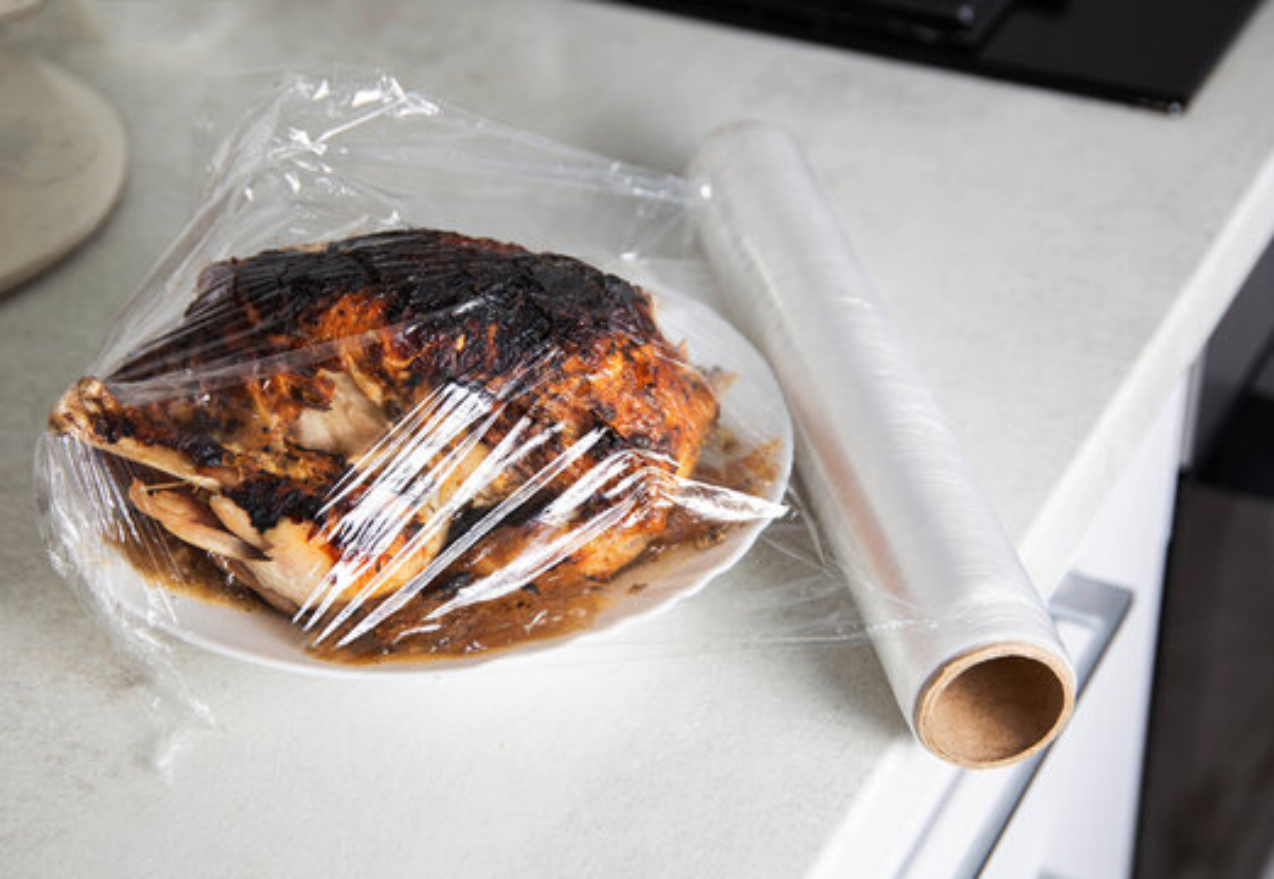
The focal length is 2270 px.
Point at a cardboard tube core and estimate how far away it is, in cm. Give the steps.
Location: (994, 704)
Endpoints: (918, 731), (1072, 680)
Size in the image = √((1072 - 918)² + (731 - 680)²) = 162 px
True size ≈ 4.7 cm
Depth = focal length · true size / size in the image = 2270 · 4.7 / 162 = 65.9 cm
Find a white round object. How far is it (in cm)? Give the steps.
Location: (660, 579)
Endpoints: (191, 643), (787, 428)
Size in the image = √((787 - 191)² + (643 - 428)²) = 634 px
True size ≈ 18.4 cm
Depth = focal length · true size / size in the image = 2270 · 18.4 / 634 = 65.9 cm
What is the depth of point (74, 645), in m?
0.70
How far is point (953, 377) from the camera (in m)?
0.79
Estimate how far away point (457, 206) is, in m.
0.78
